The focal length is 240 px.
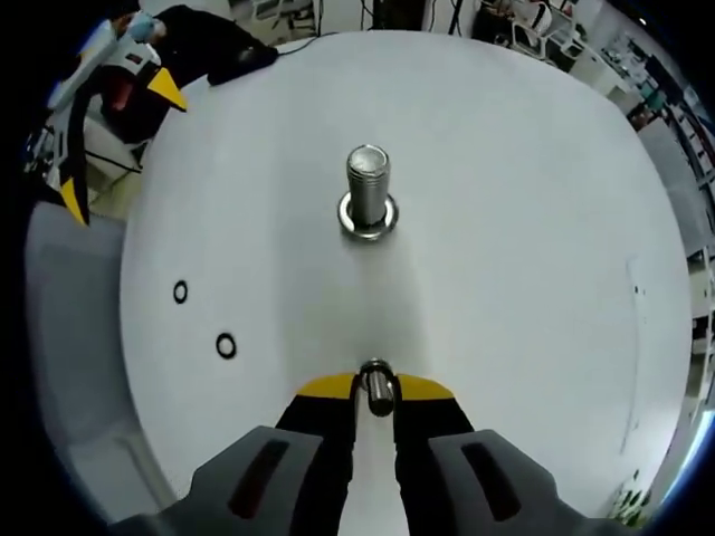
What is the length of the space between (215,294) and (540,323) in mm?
239

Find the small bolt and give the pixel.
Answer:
(377, 389)

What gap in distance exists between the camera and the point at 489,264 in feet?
0.487

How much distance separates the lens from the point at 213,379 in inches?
5.25

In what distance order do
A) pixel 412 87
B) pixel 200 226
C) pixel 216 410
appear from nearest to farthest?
1. pixel 216 410
2. pixel 200 226
3. pixel 412 87

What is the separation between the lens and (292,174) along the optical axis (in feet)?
0.541

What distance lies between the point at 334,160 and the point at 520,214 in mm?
153

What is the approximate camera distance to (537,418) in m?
0.122

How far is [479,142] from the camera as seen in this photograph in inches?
6.79

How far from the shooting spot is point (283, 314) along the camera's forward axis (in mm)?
143

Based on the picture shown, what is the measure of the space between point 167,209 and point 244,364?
168 mm

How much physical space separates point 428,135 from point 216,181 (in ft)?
0.617

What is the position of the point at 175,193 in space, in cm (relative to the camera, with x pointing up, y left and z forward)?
(7.8, 18.5, 16.7)

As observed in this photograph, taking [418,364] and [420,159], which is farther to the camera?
[420,159]

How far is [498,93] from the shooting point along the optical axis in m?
0.192

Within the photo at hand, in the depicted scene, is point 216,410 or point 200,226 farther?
point 200,226

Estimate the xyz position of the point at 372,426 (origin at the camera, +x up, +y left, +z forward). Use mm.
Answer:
(-96, -4, 127)

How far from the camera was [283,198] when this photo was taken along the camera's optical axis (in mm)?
161
